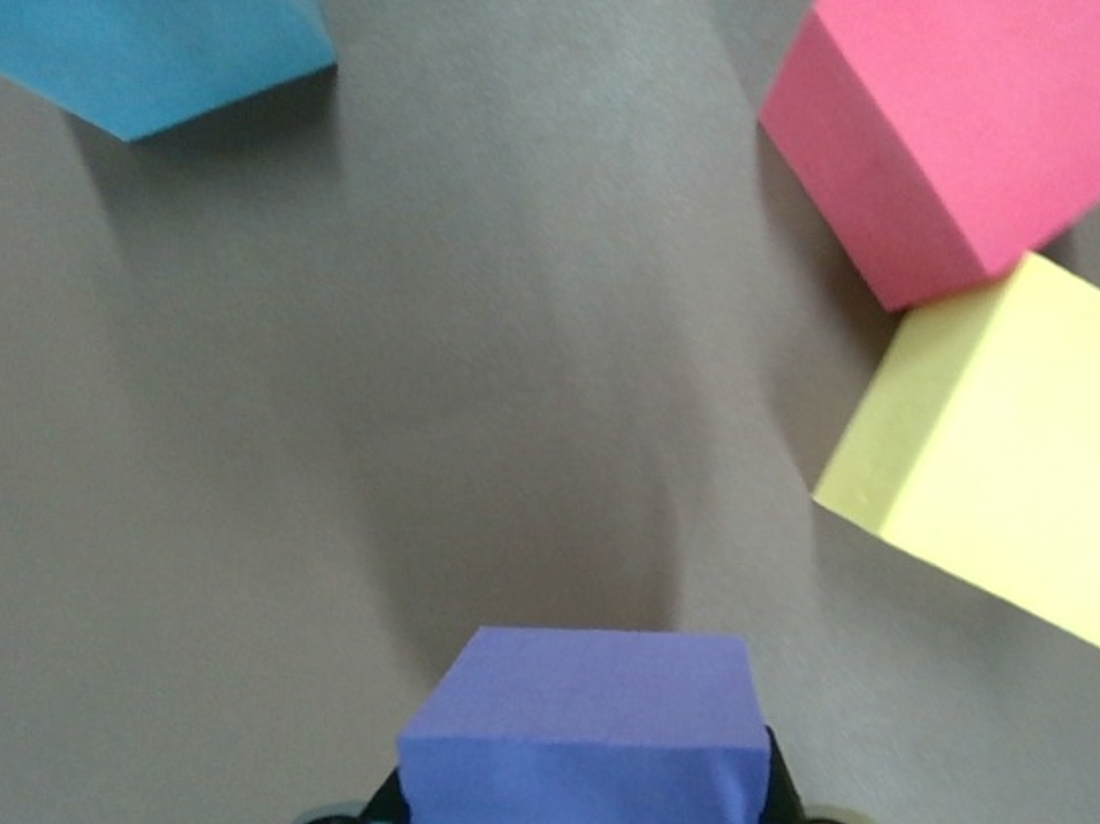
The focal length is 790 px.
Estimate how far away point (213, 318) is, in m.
0.20
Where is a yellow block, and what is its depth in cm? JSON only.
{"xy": [1042, 444], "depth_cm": 15.5}
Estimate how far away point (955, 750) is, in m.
0.23
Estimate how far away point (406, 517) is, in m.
0.21
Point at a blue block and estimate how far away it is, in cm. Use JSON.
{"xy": [588, 768], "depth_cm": 12.1}
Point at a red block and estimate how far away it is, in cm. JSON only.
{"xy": [953, 130], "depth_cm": 14.8}
